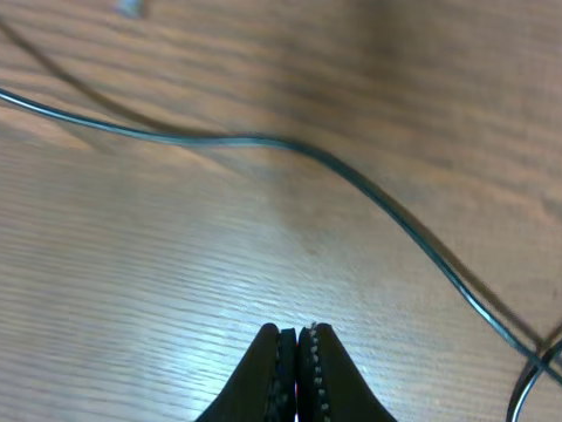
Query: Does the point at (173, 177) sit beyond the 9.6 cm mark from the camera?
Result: yes
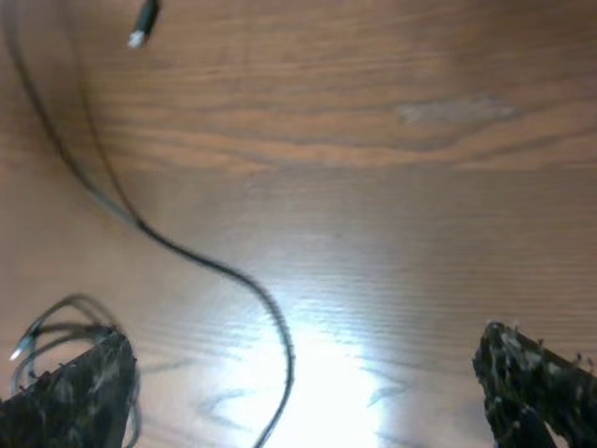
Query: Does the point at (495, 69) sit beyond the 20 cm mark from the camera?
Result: yes
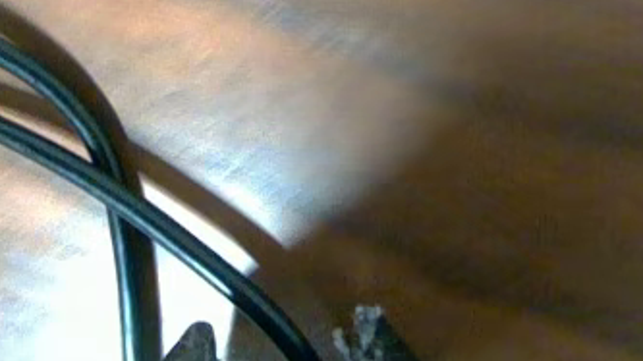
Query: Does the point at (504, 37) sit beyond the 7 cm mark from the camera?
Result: yes
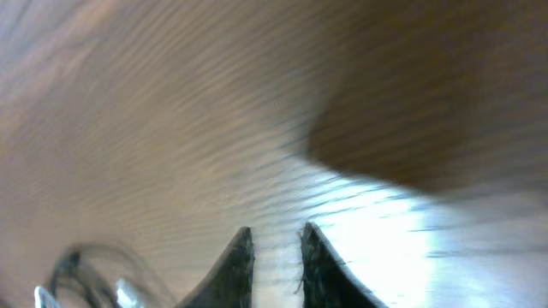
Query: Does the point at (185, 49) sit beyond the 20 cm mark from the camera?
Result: no
